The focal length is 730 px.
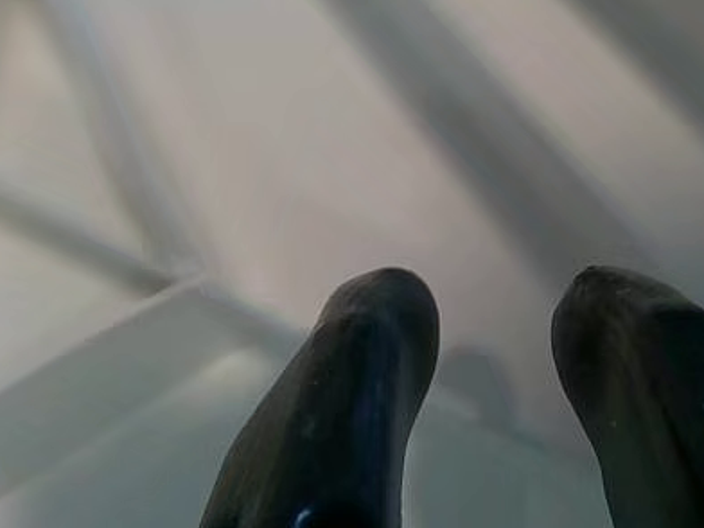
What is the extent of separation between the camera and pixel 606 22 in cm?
14.3

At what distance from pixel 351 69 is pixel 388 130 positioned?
0.017 meters

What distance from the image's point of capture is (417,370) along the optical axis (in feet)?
0.298

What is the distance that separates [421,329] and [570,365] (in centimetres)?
2.1

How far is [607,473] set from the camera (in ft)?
0.280

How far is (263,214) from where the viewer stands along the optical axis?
0.501 feet

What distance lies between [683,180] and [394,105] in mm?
61

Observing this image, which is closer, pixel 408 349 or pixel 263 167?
pixel 408 349

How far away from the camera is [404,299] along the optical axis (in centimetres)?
9.2

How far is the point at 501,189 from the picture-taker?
14.0 cm

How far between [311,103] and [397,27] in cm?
2.5

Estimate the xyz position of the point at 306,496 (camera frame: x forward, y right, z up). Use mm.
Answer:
(61, -4, -19)

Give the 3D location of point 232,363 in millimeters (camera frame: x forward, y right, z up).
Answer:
(141, -22, -19)

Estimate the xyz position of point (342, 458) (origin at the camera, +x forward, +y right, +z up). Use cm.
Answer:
(6.3, -0.1, -1.7)

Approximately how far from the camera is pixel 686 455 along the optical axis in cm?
6.1

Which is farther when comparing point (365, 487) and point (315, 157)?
point (315, 157)

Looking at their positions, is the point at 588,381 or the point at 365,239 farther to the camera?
the point at 365,239

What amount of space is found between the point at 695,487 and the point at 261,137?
119mm

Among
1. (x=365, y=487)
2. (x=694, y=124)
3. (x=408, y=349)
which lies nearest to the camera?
(x=365, y=487)

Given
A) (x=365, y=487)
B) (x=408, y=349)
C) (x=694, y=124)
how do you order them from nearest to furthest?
(x=365, y=487), (x=408, y=349), (x=694, y=124)

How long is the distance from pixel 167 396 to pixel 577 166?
0.089 m

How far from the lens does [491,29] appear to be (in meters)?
0.152

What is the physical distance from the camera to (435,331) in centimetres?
10.0
